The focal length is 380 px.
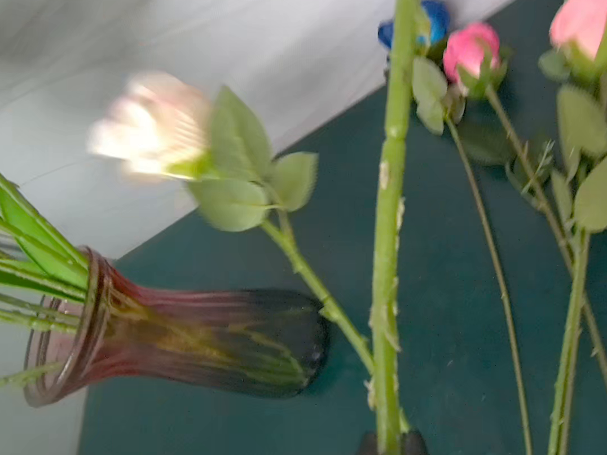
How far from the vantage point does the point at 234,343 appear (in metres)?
0.339

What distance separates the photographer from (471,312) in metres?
0.290

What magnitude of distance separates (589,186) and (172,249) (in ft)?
2.130

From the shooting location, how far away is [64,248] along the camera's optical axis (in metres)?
0.288

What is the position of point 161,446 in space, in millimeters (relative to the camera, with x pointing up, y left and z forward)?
(-280, 184, 570)

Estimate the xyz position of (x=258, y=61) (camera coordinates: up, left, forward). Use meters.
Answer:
(0.174, 0.043, 0.451)

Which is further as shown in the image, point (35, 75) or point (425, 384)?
point (35, 75)

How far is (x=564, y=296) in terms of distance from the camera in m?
0.240

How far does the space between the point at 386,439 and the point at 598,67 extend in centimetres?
26.8

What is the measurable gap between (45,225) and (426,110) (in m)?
0.303

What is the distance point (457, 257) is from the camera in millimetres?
314

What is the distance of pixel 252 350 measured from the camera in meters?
0.347

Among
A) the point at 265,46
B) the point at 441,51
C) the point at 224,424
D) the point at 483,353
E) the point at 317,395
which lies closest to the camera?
the point at 483,353

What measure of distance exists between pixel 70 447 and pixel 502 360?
0.791 meters

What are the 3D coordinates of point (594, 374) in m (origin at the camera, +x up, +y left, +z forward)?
(-0.092, -0.192, 0.214)

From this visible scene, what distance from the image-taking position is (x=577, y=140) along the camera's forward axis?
221mm

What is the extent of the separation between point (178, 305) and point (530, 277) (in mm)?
273

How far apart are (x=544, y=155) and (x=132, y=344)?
0.332 metres

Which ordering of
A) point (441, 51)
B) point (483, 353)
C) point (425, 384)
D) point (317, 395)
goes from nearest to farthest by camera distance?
1. point (483, 353)
2. point (425, 384)
3. point (441, 51)
4. point (317, 395)

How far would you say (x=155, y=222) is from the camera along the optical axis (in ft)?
2.518

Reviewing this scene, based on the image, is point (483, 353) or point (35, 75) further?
point (35, 75)

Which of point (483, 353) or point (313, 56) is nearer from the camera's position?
point (483, 353)

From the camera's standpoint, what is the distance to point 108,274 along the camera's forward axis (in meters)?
0.284
